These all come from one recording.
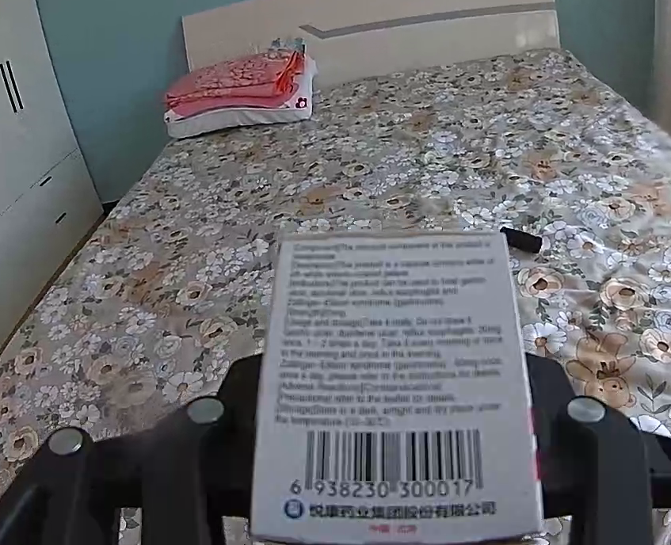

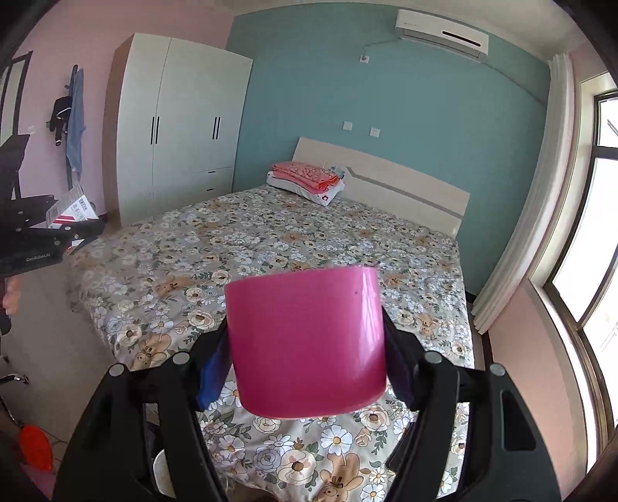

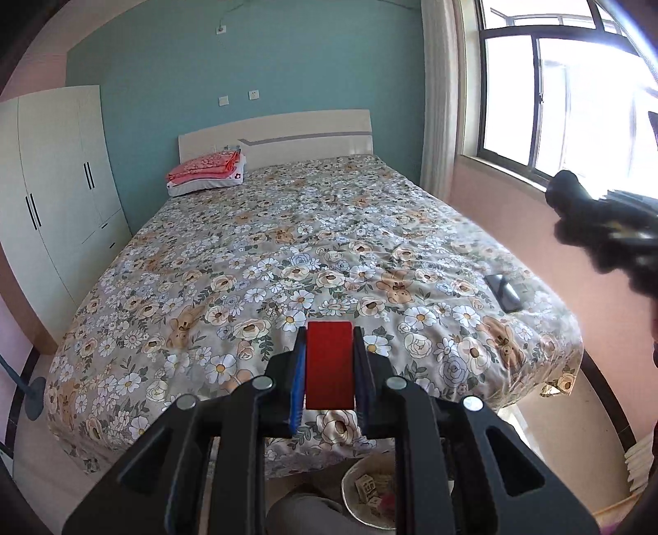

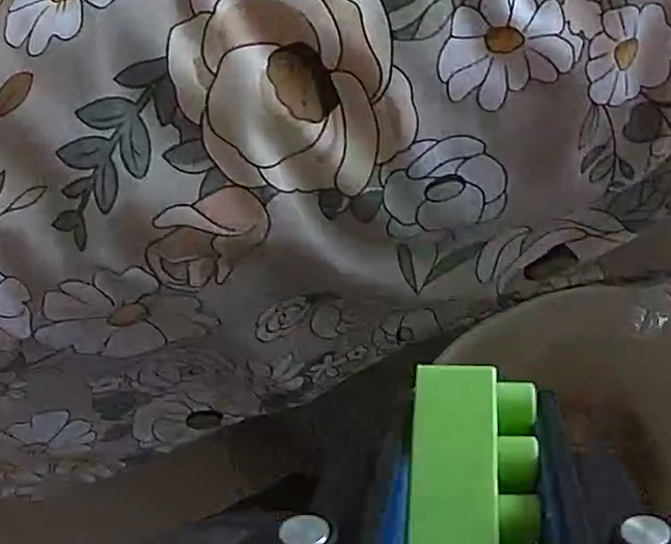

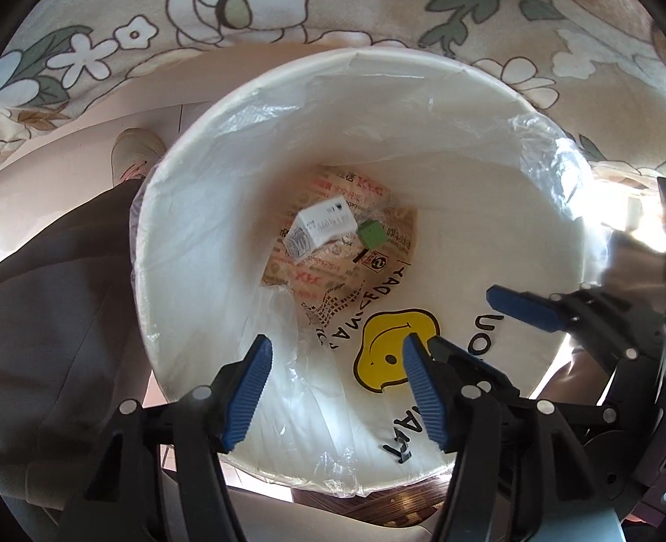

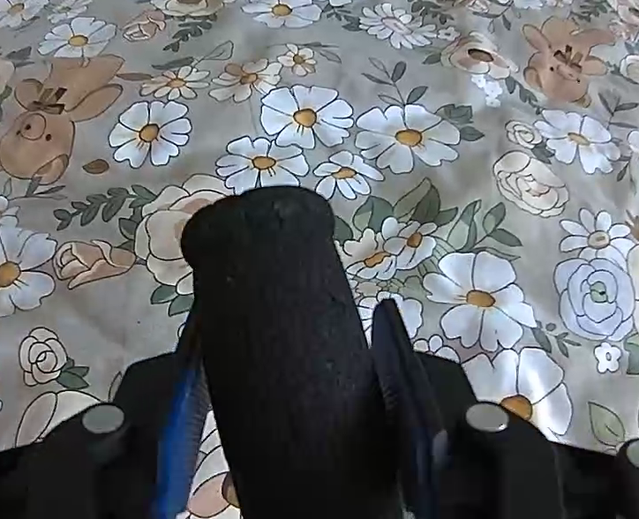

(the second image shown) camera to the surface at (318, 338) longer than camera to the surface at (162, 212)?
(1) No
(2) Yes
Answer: 1
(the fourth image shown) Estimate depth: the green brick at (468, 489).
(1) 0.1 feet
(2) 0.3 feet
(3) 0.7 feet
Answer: 2
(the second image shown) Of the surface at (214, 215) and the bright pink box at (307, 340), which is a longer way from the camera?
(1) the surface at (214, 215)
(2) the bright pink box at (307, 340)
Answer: 1
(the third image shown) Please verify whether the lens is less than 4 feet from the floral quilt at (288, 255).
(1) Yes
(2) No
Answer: 1
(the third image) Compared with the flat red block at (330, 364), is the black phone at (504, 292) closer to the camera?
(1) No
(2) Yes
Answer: 1
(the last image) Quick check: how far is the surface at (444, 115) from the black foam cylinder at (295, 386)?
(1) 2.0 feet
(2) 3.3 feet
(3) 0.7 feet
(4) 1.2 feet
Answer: 4
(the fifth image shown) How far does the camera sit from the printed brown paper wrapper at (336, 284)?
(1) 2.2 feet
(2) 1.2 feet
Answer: 2
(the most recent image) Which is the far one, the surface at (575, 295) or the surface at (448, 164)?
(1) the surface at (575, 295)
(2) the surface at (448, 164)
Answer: 2
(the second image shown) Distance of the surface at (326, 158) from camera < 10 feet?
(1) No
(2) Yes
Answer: 2
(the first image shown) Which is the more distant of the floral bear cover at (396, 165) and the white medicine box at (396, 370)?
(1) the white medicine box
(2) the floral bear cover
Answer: 2
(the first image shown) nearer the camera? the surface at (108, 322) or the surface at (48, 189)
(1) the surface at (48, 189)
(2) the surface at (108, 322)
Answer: 2
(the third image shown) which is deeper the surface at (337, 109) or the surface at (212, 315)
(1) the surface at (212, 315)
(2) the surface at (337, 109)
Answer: 2
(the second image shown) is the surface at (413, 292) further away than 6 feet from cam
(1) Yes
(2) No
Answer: 2
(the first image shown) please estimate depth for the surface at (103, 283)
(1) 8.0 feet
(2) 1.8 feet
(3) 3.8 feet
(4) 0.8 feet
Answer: 3
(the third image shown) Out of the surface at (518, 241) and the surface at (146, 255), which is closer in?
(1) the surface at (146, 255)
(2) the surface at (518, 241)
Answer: 1
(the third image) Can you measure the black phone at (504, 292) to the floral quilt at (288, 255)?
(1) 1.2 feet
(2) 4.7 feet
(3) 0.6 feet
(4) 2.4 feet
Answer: 4
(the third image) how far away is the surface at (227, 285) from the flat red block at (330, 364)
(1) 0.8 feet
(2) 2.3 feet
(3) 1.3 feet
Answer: 2
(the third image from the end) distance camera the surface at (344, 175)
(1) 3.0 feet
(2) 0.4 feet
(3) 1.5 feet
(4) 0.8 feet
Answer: 4
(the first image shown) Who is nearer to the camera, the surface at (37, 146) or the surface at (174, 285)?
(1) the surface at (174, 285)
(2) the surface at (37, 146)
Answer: 1
